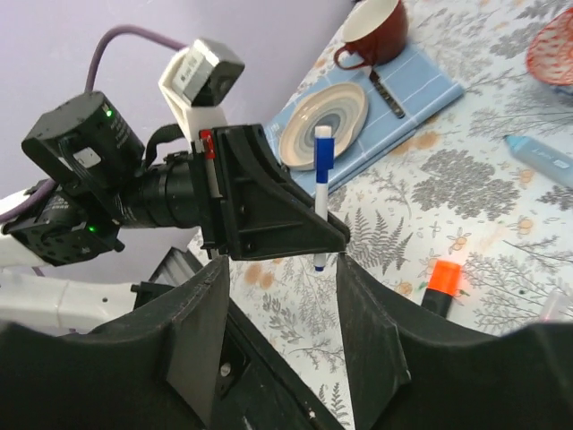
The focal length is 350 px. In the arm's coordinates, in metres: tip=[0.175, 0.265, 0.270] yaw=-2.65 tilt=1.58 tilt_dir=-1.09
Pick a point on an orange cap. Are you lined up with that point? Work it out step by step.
Orange cap: at (444, 279)
Where the gripper would land if lowered straight down: (479, 391)
Offset right in the image ≈ 0.005 m, after correcting for the viewing angle (in raw pixels, the point is left of the landing spot)
Offset up in the image ≈ 0.099 m
Image right, in the arm's axes = (cos(yaw), sin(yaw)) = (cos(-2.65), sin(-2.65)) = (-0.882, -0.472)
Image up, in the arm's axes = (-sin(yaw), cos(yaw)) = (0.472, -0.882)
Move = offset right × image right + offset up × image up = 0.005 × (-0.882, -0.472) + 0.099 × (0.472, -0.882) = (0.042, -0.090) m
Target = tip + move = (0.175, 0.265) + (0.042, -0.090) = (0.217, 0.175) m
Length of the move = √(0.042² + (-0.090)²) = 0.099 m
Lined up (within 0.02 m)? 0.099 ≥ 0.02, so no
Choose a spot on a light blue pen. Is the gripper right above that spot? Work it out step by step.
Light blue pen: at (551, 163)
Where the gripper would land if lowered straight down: (479, 391)
Offset right in the image ≈ 0.135 m
Offset up in the image ≈ 0.180 m
Image right, in the arm's axes = (cos(yaw), sin(yaw)) = (cos(-2.65), sin(-2.65)) = (-0.882, -0.472)
Image up, in the arm's axes = (-sin(yaw), cos(yaw)) = (0.472, -0.882)
Move = offset right × image right + offset up × image up = 0.135 × (-0.882, -0.472) + 0.180 × (0.472, -0.882) = (-0.034, -0.222) m
Target = tip + move = (0.175, 0.265) + (-0.034, -0.222) = (0.141, 0.043) m
Length of the move = √((-0.034)² + (-0.222)²) = 0.225 m
Lined up (within 0.02 m)? 0.225 ≥ 0.02, so no
